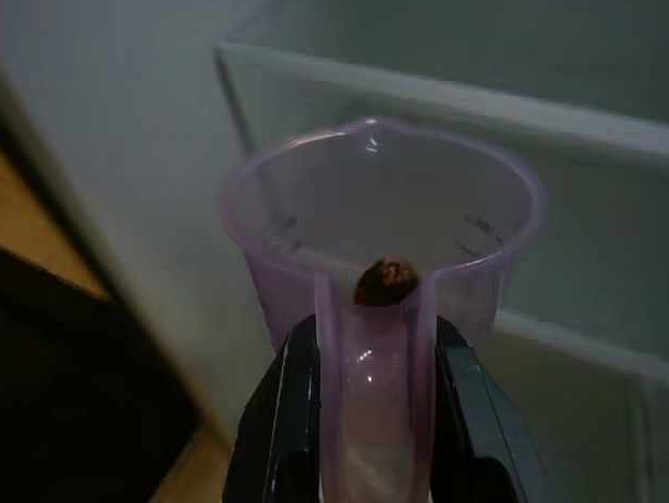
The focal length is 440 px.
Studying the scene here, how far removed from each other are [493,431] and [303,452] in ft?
0.098

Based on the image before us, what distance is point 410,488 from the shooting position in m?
0.092

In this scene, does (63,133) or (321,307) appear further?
(63,133)

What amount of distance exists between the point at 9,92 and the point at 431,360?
22.0 cm

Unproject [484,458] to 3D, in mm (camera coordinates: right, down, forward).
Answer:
(22, 31, 65)

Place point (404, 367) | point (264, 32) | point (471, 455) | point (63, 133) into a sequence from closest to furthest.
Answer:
point (471, 455) < point (404, 367) < point (63, 133) < point (264, 32)

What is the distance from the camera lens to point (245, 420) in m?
0.074

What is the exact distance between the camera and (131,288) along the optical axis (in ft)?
1.010

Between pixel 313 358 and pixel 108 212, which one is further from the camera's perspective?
pixel 108 212

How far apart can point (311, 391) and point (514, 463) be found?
0.033 meters

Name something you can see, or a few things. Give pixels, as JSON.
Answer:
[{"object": "translucent purple jug", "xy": [380, 242]}]

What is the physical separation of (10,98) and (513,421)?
23.8cm

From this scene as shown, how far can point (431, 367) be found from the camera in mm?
81

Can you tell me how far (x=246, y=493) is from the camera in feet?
0.202

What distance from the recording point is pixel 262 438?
0.069m

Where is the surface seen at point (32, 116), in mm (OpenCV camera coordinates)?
(-144, -64, 204)

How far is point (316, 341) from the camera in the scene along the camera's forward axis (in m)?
0.084

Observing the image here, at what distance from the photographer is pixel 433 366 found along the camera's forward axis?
0.081 metres
